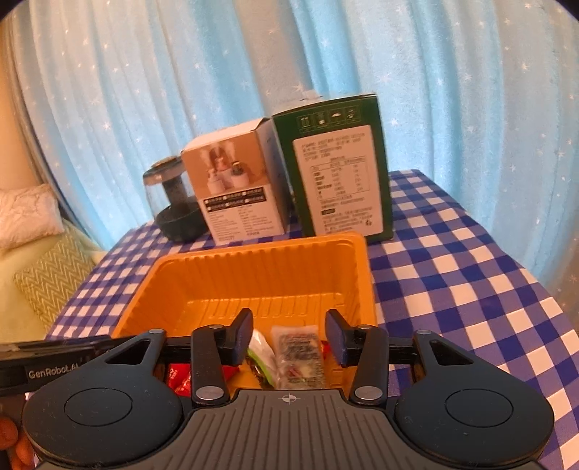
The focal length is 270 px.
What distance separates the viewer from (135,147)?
0.779 meters

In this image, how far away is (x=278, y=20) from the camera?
400 millimetres

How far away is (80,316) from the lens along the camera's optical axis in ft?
1.303

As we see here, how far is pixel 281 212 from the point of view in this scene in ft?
1.462

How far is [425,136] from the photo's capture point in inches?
20.37

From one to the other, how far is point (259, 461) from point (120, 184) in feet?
3.622

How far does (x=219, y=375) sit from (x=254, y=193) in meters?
0.380

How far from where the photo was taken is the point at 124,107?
685mm

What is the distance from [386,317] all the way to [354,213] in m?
0.144

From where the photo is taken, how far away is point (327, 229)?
36.0cm

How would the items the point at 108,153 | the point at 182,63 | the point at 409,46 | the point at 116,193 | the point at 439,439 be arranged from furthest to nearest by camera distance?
the point at 116,193
the point at 108,153
the point at 182,63
the point at 409,46
the point at 439,439

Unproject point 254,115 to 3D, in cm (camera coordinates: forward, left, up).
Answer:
(68.3, 9.5, 37.6)

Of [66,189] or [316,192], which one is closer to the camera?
[316,192]

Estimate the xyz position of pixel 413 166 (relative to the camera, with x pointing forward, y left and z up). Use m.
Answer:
(0.569, -0.293, 0.197)

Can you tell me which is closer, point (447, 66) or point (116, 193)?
point (447, 66)

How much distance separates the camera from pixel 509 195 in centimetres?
52.4

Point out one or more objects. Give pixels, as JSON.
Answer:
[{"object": "clear packet", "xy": [298, 356]}]

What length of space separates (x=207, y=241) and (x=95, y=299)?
0.867ft
